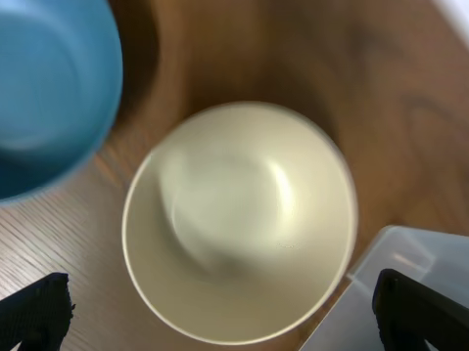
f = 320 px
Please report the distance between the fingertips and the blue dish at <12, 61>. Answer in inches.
Roughly 9.0 in
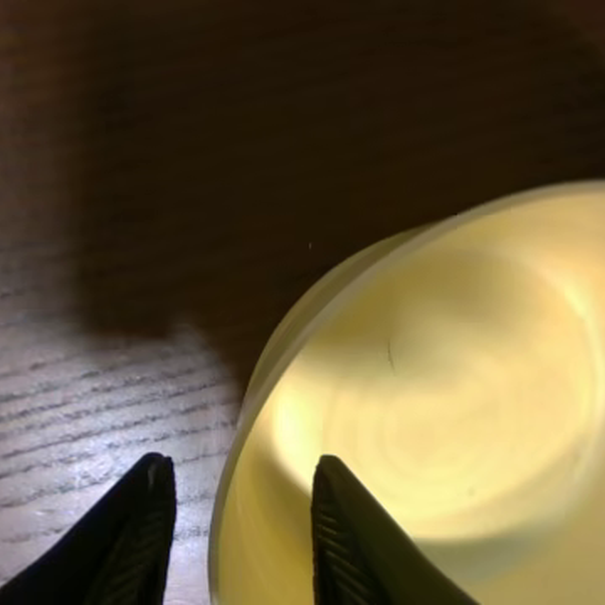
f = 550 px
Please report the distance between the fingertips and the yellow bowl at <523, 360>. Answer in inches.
Roughly 2.7 in
